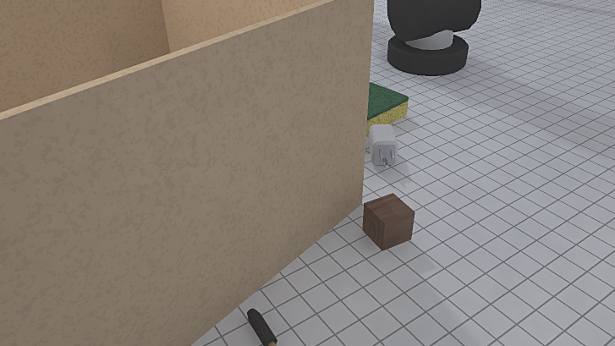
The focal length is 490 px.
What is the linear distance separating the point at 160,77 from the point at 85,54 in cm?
31.8

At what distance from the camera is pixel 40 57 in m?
0.489

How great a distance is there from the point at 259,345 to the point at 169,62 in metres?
0.222

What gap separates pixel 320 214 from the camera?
1.480 feet

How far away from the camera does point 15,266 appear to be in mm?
237

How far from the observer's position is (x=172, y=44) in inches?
23.47

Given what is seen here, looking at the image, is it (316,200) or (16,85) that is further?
(16,85)

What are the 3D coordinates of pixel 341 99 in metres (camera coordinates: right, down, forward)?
(0.028, -0.062, 0.409)

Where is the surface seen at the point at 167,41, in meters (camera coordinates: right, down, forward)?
(-0.174, -0.164, 0.598)

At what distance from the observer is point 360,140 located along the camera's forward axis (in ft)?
1.509

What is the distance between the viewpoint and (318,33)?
1.160ft

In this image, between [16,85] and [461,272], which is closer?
[461,272]

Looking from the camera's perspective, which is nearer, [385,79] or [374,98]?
[374,98]

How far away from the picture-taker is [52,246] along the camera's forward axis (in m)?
0.248

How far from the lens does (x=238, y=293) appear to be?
395mm

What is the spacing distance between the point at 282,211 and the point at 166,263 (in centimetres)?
11.4

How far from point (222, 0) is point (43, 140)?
0.324 meters
